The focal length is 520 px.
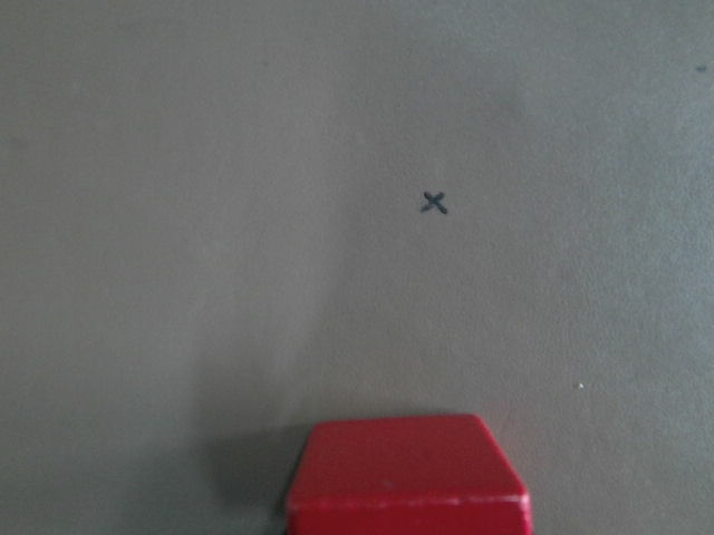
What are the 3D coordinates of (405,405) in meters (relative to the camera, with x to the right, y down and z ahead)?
(0.014, 0.043, 0.157)

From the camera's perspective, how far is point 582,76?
15.2cm

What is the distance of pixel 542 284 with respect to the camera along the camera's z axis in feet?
0.51

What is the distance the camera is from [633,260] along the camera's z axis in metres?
0.15

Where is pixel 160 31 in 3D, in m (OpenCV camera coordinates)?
(-0.059, -0.070, 0.154)

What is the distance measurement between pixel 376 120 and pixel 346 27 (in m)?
0.03

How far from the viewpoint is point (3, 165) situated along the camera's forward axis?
15.7 cm

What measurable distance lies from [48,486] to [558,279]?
170 mm

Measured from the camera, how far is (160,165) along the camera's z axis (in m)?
0.16

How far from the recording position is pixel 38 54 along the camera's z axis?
0.15 meters

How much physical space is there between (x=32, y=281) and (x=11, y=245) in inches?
0.50

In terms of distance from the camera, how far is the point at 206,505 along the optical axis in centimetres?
16.0

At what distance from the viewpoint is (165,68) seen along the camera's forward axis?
15.4cm

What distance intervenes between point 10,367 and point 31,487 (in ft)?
0.13

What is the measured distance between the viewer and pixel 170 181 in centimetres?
15.6

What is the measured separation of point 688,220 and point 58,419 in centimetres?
20.1

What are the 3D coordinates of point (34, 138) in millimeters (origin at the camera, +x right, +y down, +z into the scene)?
(-98, -39, 156)

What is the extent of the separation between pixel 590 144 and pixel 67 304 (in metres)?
0.17
